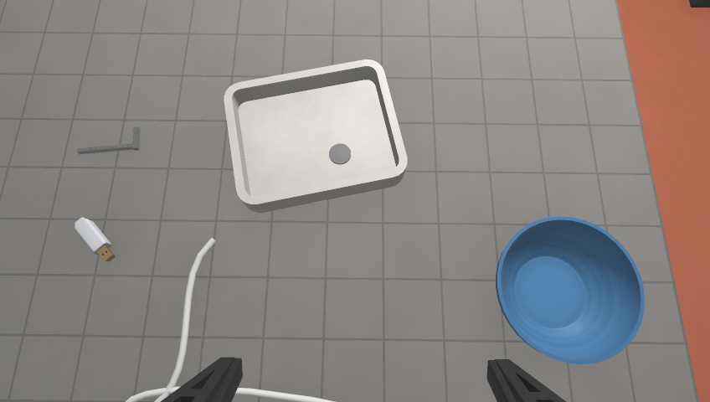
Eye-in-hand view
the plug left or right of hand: left
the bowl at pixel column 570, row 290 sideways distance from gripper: 18.0 cm right
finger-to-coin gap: 30.9 cm
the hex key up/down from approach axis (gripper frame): 3.2 cm up
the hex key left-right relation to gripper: left
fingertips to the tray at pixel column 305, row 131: 5.8 cm left, 4.8 cm up and 32.0 cm forward
